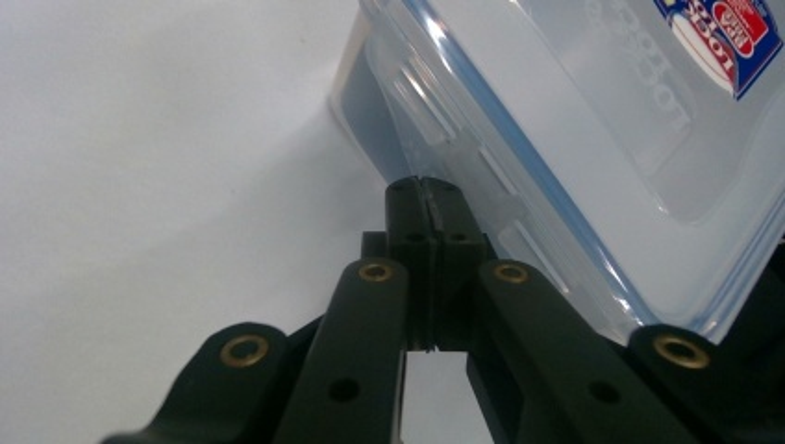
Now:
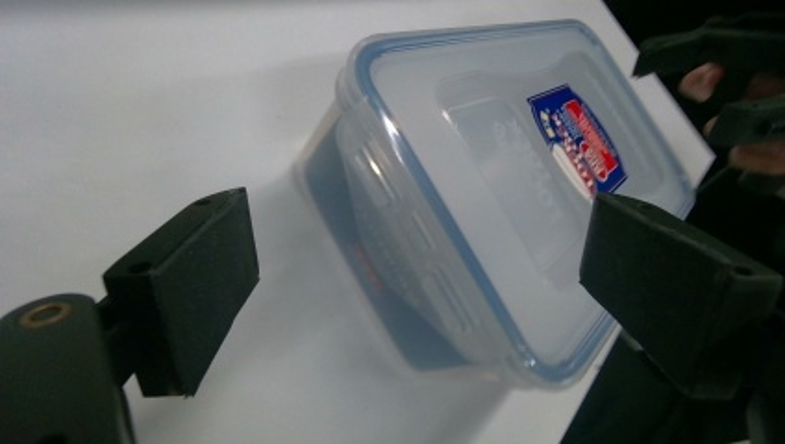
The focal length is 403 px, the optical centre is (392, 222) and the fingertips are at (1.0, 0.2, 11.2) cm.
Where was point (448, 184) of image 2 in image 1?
[523, 96]
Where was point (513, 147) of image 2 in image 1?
[614, 28]
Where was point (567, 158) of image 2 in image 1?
[694, 32]
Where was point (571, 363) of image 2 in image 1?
[708, 320]
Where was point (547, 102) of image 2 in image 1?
out of view
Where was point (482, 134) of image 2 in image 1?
[565, 13]
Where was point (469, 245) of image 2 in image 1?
[558, 180]
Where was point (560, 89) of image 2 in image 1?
out of view
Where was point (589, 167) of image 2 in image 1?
[727, 40]
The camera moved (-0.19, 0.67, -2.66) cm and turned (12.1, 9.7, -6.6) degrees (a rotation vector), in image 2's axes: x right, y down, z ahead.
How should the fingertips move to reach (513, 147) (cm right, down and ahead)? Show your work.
In image 1: (614, 28)
Lens distortion: small
Without the rotation = (614, 28) rotated by (-12.1, -9.7, 6.6) degrees = (534, 153)
Shift in x = 534 − 513 = 21 px
Pixels from centre = 534 − 392 = 142 px
Depth = (focal length × move right − pixels from centre × move ahead) / shift = (403 × (-0.19) − 142 × (-2.66)) / 21 = (-76.57 − (-377.72)) / 21 = 301.15 / 21 = 14.3 cm
Right of the camera = (x − centre x) × depth / focal length = (513 − 392) × 14.3 / 403 = 4.3 cm
Down from the camera = (y − centre y) × depth / focal length = (147 − 222) × 14.3 / 403 = -2.7 cm
Offset = (right, down, depth) − fingertips = (4.3, -2.7, 14.3) − (1.0, 0.2, 11.2) = (3.3, -2.9, 3.1) cm
Between the fingers? no
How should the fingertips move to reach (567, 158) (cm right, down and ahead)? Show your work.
In image 1: (694, 32)
Lens distortion: small
Without the rotation = (694, 32) rotated by (-12.1, -9.7, 6.6) degrees = (597, 167)
Shift in x = 597 − 567 = 30 px
Pixels from centre = 597 − 392 = 205 px
Depth = (focal length × move right − pixels from centre × move ahead) / shift = (403 × (-0.19) − 205 × (-2.66)) / 30 = (-76.57 − (-545.3)) / 30 = 468.73 / 30 = 15.6 cm
Right of the camera = (x − centre x) × depth / focal length = (567 − 392) × 15.6 / 403 = 6.8 cm
Down from the camera = (y − centre y) × depth / focal length = (158 − 222) × 15.6 / 403 = -2.5 cm
Offset = (right, down, depth) − fingertips = (6.8, -2.5, 15.6) − (1.0, 0.2, 11.2) = (5.8, -2.7, 4.4) cm
Between the fingers? no
